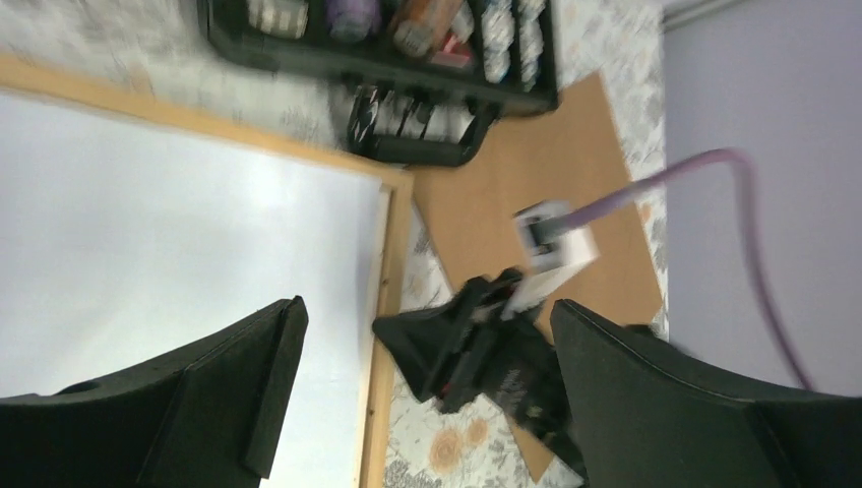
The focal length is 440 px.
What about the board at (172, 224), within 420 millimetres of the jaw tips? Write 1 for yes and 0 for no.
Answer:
1
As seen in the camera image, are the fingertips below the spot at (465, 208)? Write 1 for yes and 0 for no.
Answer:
1
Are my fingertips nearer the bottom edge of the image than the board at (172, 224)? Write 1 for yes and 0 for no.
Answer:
1
